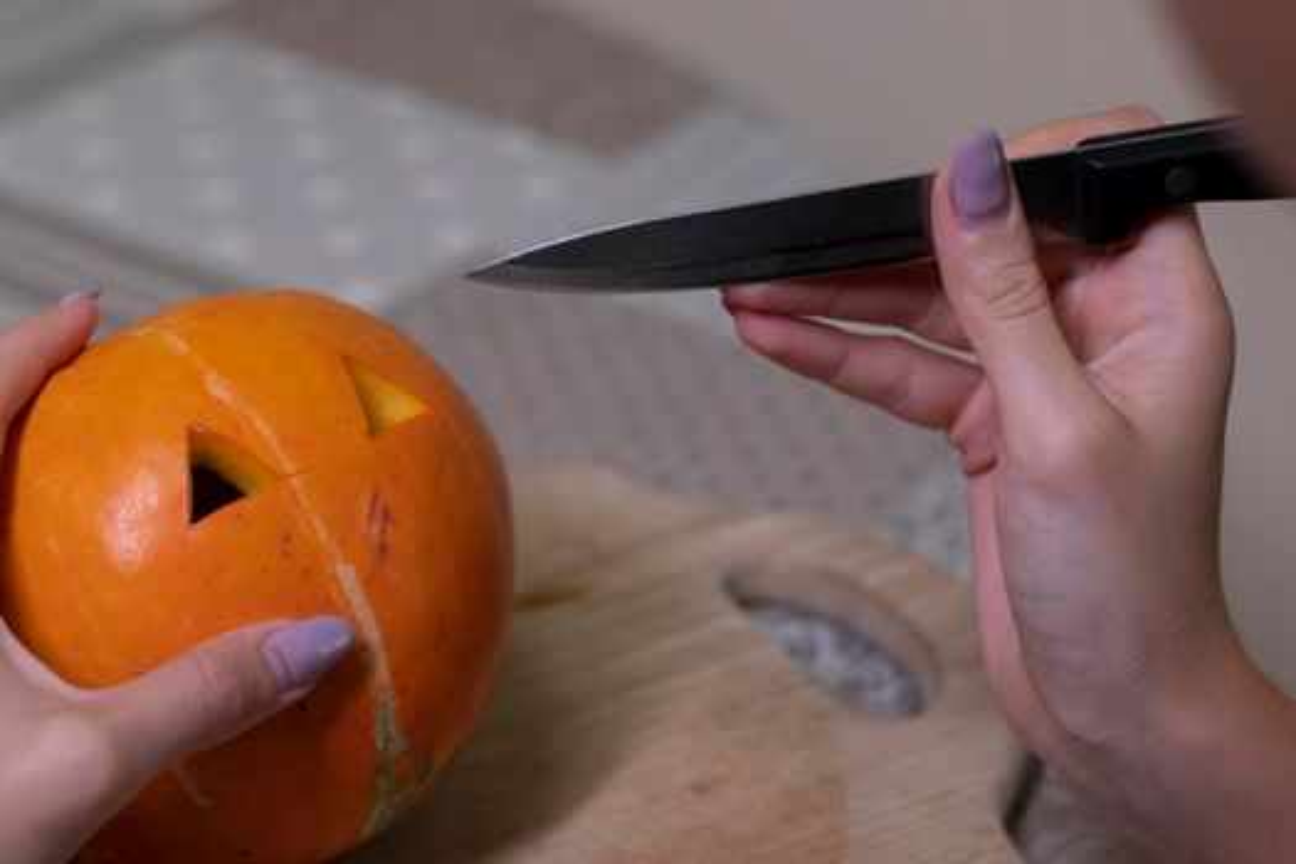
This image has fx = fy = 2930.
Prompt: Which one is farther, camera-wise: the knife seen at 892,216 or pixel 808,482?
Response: Farther: pixel 808,482

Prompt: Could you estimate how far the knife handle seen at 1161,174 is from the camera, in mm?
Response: 566 millimetres, roughly.

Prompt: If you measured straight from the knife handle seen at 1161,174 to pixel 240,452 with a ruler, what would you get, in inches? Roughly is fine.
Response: I get 7 inches.

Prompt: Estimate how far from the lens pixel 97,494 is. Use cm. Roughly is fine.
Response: It's roughly 56 centimetres from the lens.

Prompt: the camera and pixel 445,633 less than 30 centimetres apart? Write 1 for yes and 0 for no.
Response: 0

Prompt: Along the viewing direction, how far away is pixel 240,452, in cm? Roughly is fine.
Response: The depth is 56 centimetres.

